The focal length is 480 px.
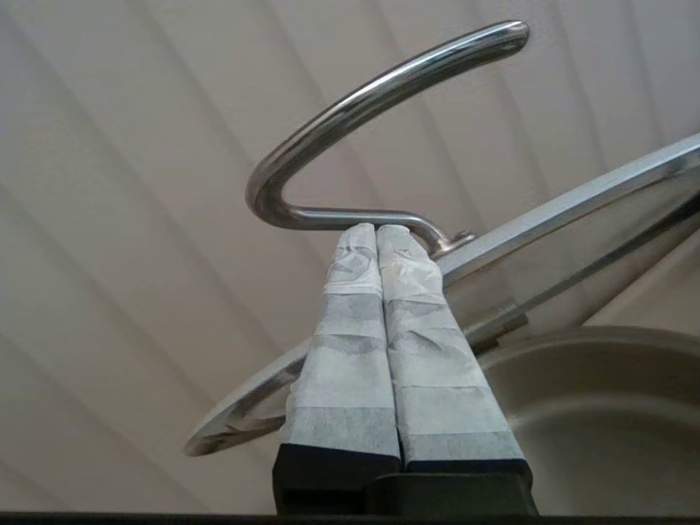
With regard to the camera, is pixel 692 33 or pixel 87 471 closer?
pixel 87 471

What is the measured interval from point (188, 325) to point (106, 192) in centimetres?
12.4

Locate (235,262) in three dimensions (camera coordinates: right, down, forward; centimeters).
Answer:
(-9.5, 0.0, 39.3)

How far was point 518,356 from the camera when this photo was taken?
0.405m

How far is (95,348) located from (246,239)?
14.9 centimetres

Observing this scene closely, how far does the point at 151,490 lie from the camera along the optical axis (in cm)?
42.8

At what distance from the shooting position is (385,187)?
42.1cm

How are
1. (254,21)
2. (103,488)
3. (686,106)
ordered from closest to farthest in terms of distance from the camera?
(254,21) < (103,488) < (686,106)

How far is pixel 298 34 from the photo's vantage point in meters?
0.359

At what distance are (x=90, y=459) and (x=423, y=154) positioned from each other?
39.1 centimetres

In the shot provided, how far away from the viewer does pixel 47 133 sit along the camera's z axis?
321 mm

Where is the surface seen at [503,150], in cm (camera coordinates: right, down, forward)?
(14.3, -10.5, 45.0)

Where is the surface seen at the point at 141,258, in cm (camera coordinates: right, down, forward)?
(-16.2, -0.3, 36.6)

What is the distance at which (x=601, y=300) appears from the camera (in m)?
0.516

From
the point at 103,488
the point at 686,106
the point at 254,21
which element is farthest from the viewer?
the point at 686,106

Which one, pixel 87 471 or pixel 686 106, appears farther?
pixel 686 106

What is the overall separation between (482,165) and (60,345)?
391 millimetres

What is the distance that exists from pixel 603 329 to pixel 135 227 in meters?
0.373

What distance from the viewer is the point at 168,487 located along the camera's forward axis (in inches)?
17.06

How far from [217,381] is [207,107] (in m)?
0.231

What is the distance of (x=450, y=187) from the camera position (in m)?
0.443

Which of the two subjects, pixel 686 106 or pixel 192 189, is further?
pixel 686 106

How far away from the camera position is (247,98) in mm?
359
